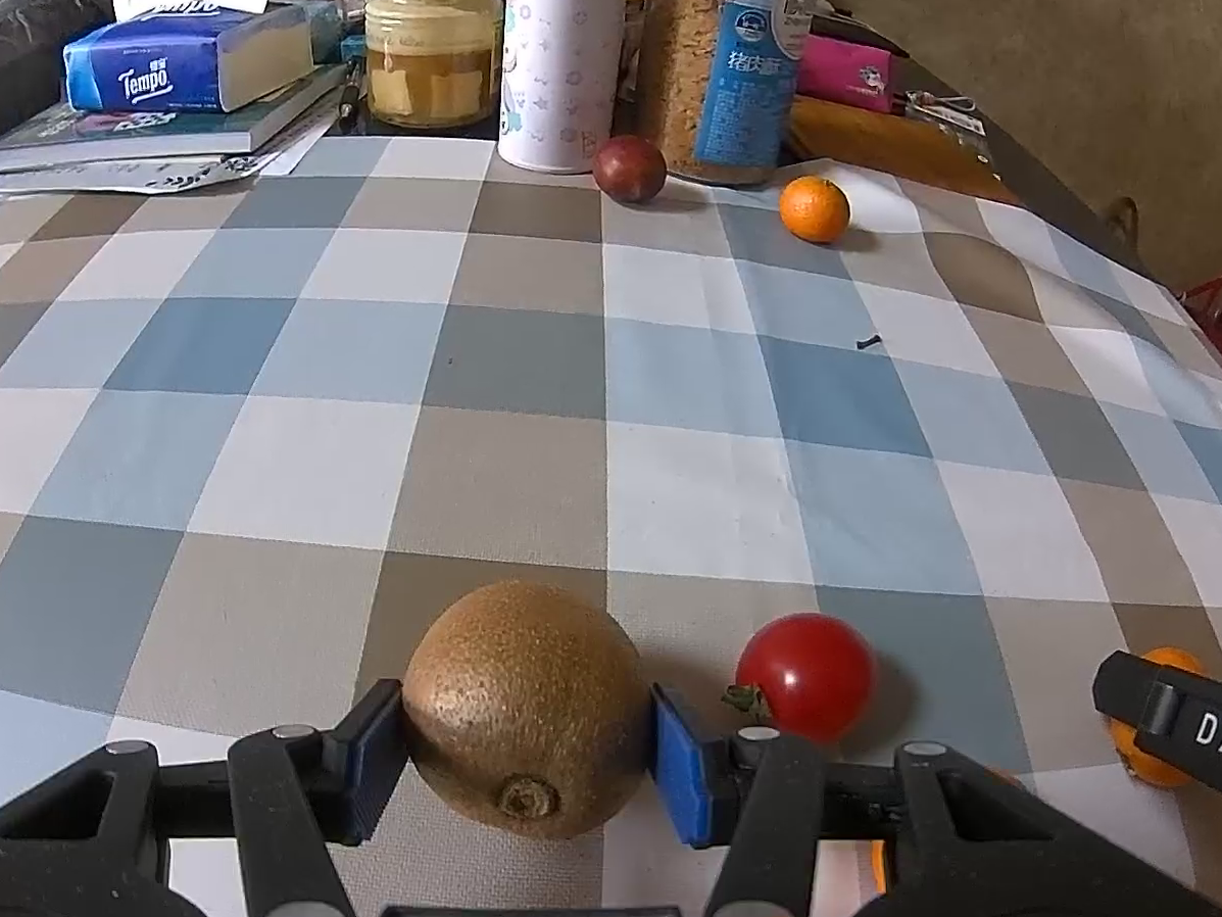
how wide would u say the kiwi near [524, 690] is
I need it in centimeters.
about 4.4 cm
